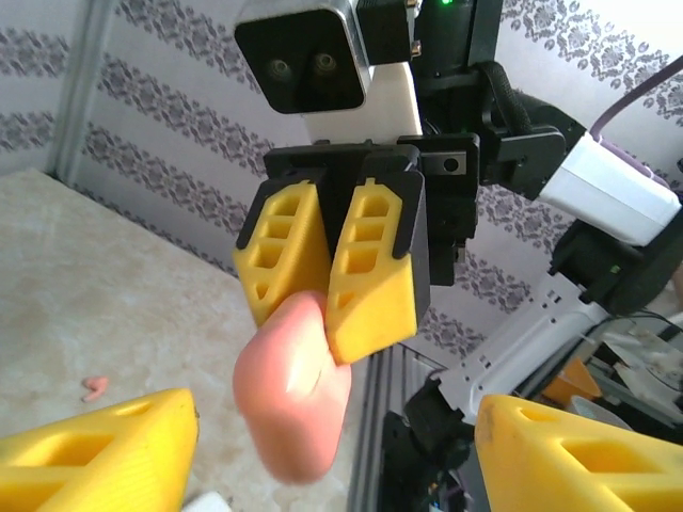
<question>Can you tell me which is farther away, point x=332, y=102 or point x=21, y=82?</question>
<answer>Point x=21, y=82</answer>
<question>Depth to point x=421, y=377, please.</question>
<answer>79.4 cm</answer>
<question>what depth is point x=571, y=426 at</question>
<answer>7.5 cm</answer>
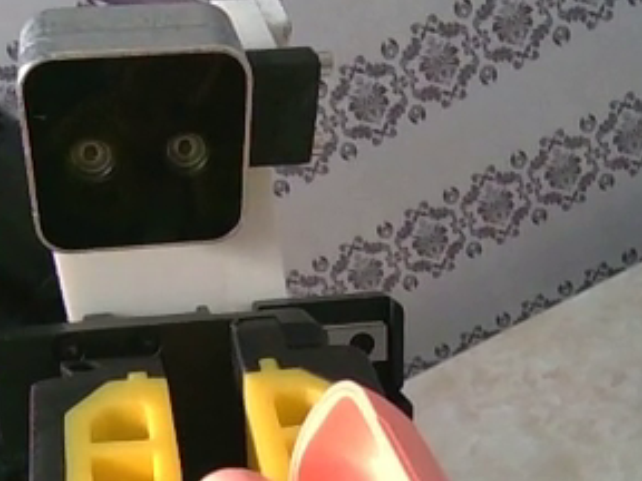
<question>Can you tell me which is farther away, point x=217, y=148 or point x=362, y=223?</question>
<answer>Point x=362, y=223</answer>
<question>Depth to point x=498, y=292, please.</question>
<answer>79.8 cm</answer>
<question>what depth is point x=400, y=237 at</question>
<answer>75.7 cm</answer>
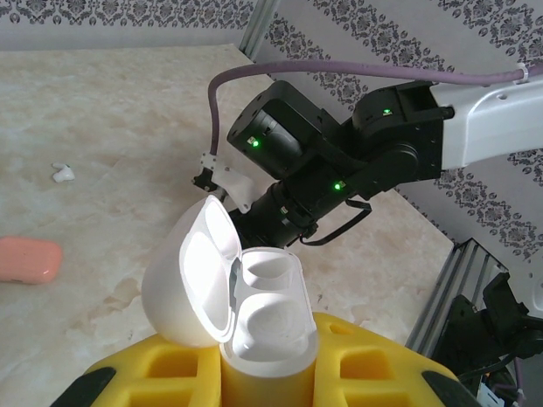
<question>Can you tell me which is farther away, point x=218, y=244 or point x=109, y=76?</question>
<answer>Point x=109, y=76</answer>
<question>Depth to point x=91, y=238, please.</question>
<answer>37.7 cm</answer>
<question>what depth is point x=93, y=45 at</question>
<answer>61.3 cm</answer>
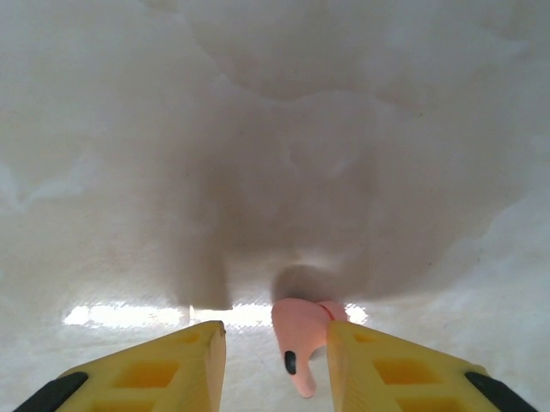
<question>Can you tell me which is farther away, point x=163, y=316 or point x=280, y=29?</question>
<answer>Point x=163, y=316</answer>
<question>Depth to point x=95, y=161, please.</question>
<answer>8.7 cm</answer>
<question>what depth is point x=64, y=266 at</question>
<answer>9.6 cm</answer>
